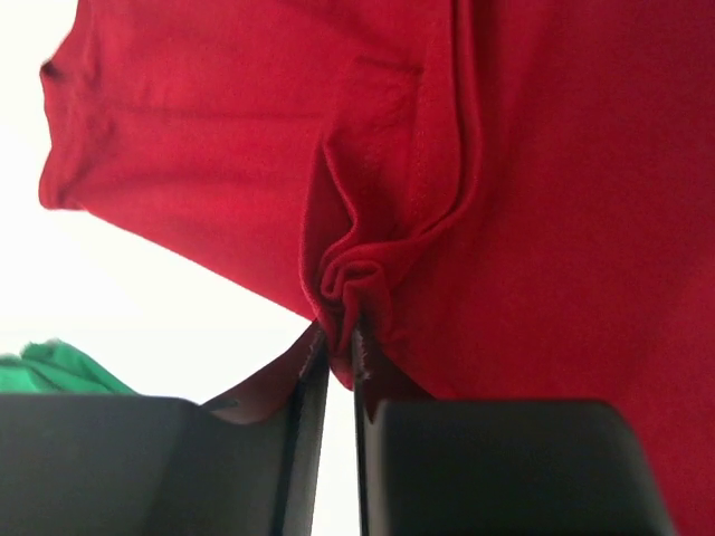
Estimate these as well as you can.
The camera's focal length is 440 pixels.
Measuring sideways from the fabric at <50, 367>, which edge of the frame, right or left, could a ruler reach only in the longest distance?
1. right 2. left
1
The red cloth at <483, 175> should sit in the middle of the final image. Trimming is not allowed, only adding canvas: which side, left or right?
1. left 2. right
2
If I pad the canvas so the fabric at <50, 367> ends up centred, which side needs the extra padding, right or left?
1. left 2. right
1
